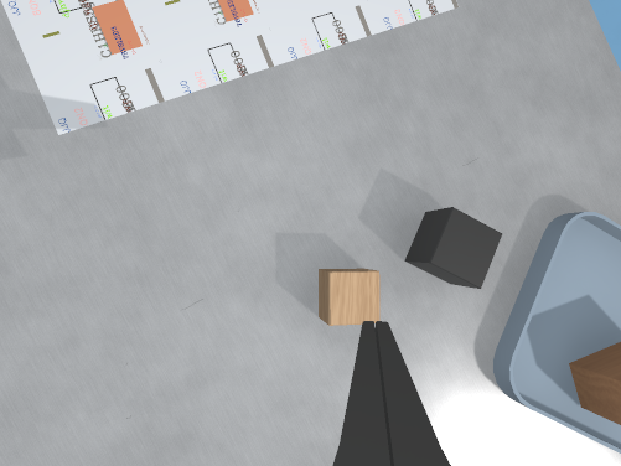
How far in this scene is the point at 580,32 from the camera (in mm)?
333

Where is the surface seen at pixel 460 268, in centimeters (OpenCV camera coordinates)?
(9.5, 2.2, 26.2)

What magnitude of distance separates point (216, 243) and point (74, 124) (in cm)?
11.3

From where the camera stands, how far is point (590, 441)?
321mm

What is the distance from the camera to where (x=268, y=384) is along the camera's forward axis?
0.276 m

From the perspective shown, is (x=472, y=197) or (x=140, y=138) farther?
(x=472, y=197)

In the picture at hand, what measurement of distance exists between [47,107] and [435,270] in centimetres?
26.6

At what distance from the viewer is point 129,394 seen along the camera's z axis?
10.25 inches

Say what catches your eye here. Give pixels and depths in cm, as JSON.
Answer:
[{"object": "cube", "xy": [348, 296], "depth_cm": 25.5}, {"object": "tray", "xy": [603, 312], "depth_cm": 32.4}, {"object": "block", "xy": [454, 247], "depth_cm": 26.2}]

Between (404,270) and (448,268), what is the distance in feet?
0.136

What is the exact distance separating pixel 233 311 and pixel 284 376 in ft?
0.180

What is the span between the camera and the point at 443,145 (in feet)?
1.004

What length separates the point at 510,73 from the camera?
0.319 meters

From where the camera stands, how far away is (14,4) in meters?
0.255

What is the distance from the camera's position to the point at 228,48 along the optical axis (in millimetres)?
279

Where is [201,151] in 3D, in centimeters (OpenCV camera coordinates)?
(-7.1, -5.3, 27.3)
